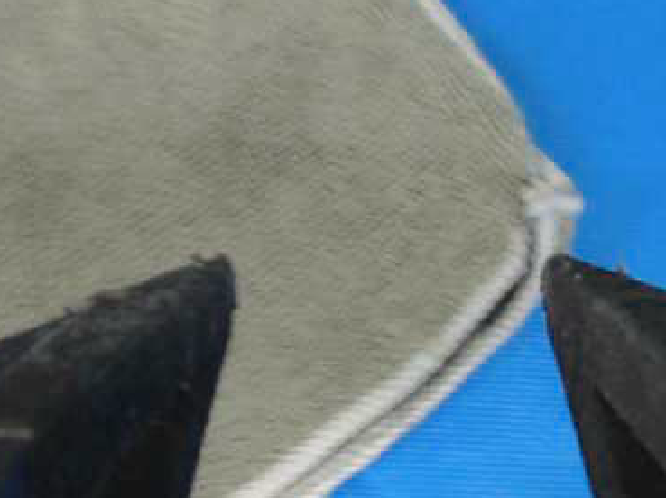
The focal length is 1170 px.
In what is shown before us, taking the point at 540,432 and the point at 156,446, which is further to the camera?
the point at 540,432

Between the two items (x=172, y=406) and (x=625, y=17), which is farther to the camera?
(x=625, y=17)

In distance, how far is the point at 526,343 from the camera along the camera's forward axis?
0.858ft

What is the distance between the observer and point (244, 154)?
26.2 centimetres

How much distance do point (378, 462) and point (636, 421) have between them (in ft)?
0.469

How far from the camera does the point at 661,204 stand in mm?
267

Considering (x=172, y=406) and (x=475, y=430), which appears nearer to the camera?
(x=172, y=406)

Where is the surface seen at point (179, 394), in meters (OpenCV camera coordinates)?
(-0.017, 0.016, 0.134)

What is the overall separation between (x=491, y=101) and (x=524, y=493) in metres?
0.088

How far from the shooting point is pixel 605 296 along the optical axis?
0.130 metres

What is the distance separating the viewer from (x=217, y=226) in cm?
25.8

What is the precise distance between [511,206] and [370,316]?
0.040 metres

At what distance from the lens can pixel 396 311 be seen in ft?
0.836

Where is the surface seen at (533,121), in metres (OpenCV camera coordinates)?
(0.046, -0.029, 0.270)

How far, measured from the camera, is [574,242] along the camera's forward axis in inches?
10.43

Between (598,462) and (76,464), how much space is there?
61 millimetres

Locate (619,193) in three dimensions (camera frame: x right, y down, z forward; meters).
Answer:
(0.066, -0.013, 0.267)

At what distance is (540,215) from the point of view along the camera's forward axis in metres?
0.260

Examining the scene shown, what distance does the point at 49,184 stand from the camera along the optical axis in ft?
0.852

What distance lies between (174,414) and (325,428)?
0.388ft

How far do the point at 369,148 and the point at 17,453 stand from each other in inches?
7.04
